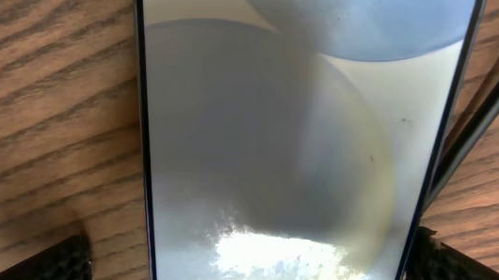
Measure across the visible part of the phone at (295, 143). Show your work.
Real span ≈ 7.5 cm
Opposite edges: (143, 143), (441, 143)
Span in pixels = 441 - 143 = 298 px
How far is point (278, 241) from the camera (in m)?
0.09
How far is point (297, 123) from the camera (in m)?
0.07
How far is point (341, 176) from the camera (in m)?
0.08
